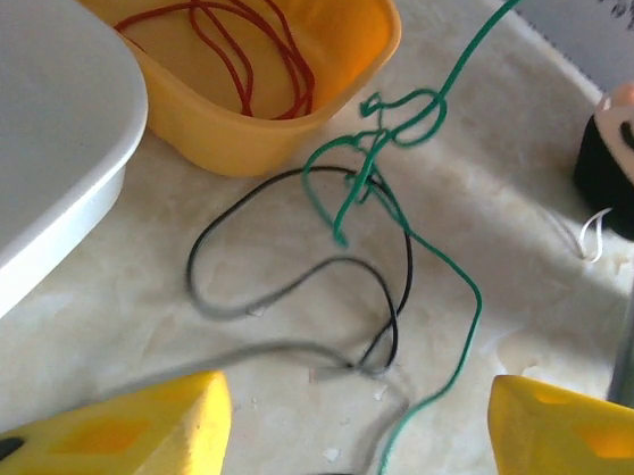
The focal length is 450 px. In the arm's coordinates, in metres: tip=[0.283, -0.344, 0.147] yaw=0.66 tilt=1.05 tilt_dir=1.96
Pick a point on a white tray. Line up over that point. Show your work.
White tray: at (72, 82)
Spot straight below the gripper: (232, 445)
Gap right in the picture ≈ -0.099 m
Gap up in the picture ≈ 0.135 m
Picture right, in the arm's axes = (cos(yaw), sin(yaw)) = (cos(0.66), sin(0.66)) = (0.790, 0.613)
Picture up, in the arm's axes = (-sin(yaw), cos(yaw)) = (-0.613, 0.790)
Move = gap right * picture right + gap up * picture up = -0.099 * (0.790, 0.613) + 0.135 * (-0.613, 0.790) = (-0.161, 0.046) m
New position = tip + move = (0.283, -0.344) + (-0.161, 0.046) = (0.122, -0.298) m
Distance to move = sqrt((-0.161)^2 + 0.046^2) = 0.167 m
Lined up before moving (within 0.02 m)? 0.167 >= 0.02, so no
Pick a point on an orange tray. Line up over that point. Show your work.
Orange tray: at (342, 14)
Spot straight below the gripper: (232, 445)
Gap right in the picture ≈ 0.024 m
Gap up in the picture ≈ 0.257 m
Picture right, in the arm's axes = (cos(yaw), sin(yaw)) = (cos(0.66), sin(0.66)) = (0.790, 0.613)
Picture up, in the arm's axes = (-sin(yaw), cos(yaw)) = (-0.613, 0.790)
Move = gap right * picture right + gap up * picture up = 0.024 * (0.790, 0.613) + 0.257 * (-0.613, 0.790) = (-0.139, 0.218) m
New position = tip + move = (0.283, -0.344) + (-0.139, 0.218) = (0.144, -0.126) m
Distance to move = sqrt((-0.139)^2 + 0.218^2) = 0.259 m
Lined up before moving (within 0.02 m)? 0.259 >= 0.02, so no
